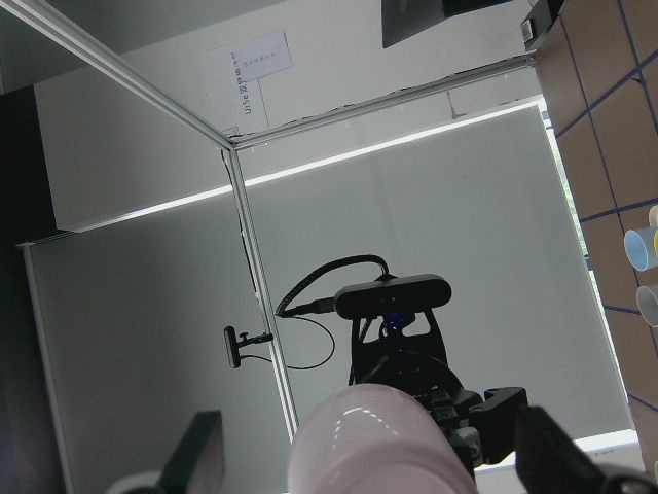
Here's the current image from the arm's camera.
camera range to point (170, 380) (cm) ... 260
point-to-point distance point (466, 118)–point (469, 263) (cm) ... 71
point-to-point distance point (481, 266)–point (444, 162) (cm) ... 54
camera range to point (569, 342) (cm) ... 223
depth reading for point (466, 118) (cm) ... 236
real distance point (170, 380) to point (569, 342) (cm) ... 204
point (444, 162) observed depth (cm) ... 238
